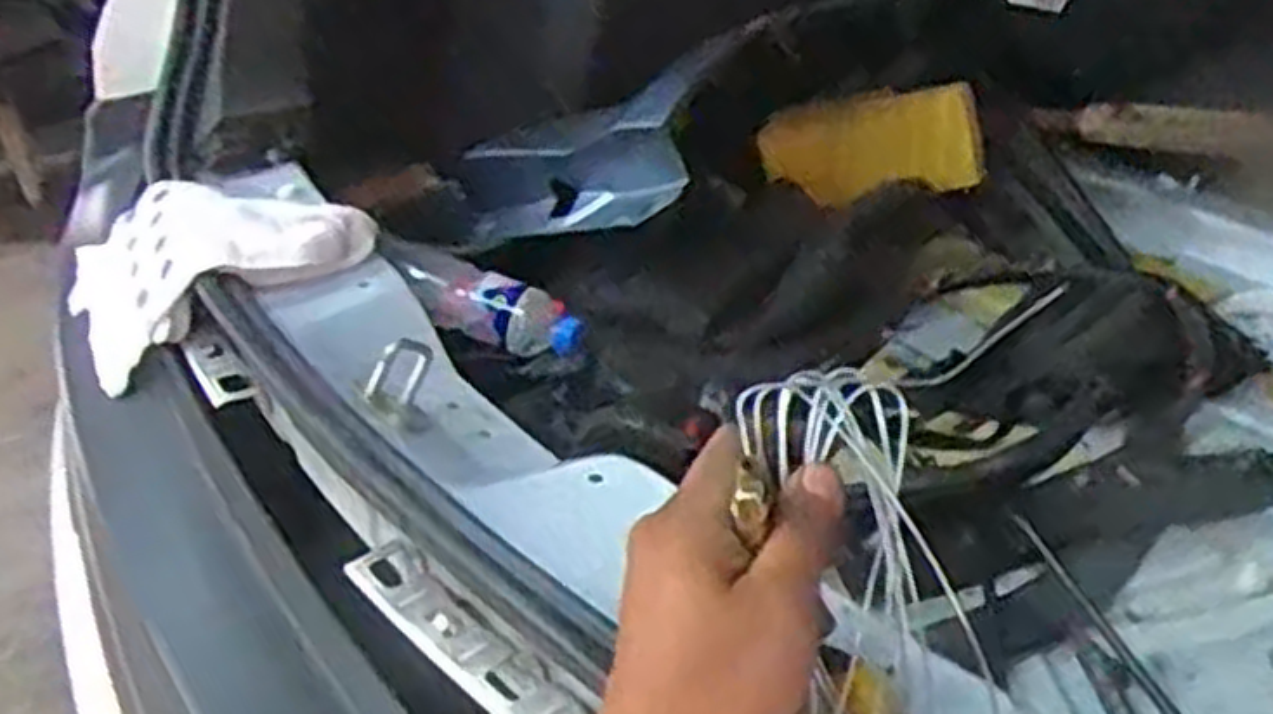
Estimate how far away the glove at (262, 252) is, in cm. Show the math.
Endpoints: (94, 370), (369, 217)
Physical span ~ 24.0 cm
Span in pixels = sqrt((369 - 94)**2 + (370 - 217)**2) = 315 px
Focal length ~ 1220 px
Depth = focal length * physical span / span in pixels = 1220 * 24.0 / 315 = 93.0 cm
